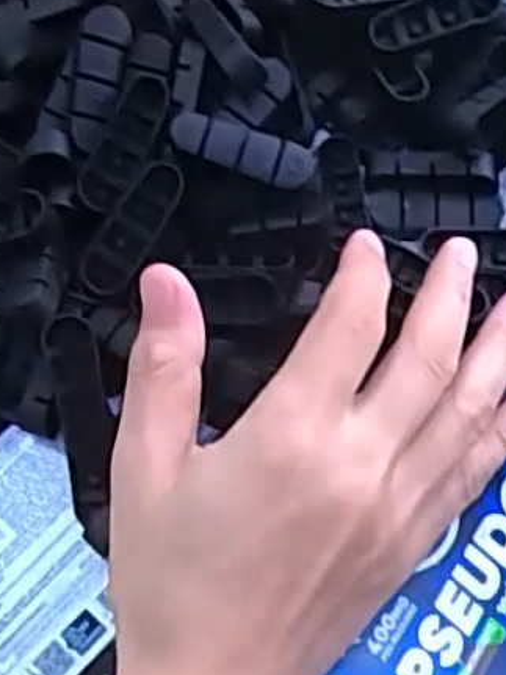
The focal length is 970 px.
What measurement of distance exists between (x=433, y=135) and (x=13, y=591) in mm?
217

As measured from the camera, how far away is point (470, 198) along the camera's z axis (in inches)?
14.17

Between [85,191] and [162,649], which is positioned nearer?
[162,649]

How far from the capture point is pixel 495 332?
0.31 m

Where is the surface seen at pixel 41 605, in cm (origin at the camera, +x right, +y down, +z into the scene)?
(-7.2, 9.1, 32.4)

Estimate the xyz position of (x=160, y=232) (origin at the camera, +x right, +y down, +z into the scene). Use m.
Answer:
(-0.031, -0.035, 0.338)

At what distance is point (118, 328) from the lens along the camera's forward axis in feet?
1.11

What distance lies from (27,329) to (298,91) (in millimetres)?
129

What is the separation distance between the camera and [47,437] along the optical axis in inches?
13.58

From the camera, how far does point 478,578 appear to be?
317mm

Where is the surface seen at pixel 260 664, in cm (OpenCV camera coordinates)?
(0.2, 9.2, 26.6)

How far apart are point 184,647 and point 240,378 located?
9.4 cm

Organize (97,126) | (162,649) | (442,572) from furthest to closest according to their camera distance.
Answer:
(97,126), (442,572), (162,649)

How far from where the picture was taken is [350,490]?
10.59 inches

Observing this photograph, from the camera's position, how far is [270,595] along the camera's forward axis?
265mm

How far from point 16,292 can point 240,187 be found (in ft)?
0.27

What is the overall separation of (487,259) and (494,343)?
5.4 cm

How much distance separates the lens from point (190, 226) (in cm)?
34.6

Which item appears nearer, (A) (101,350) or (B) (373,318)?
(B) (373,318)

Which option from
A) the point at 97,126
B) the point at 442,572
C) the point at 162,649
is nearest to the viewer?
the point at 162,649

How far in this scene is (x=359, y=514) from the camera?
0.27 meters

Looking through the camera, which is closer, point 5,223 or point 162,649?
point 162,649

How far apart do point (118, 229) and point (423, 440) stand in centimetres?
12.7
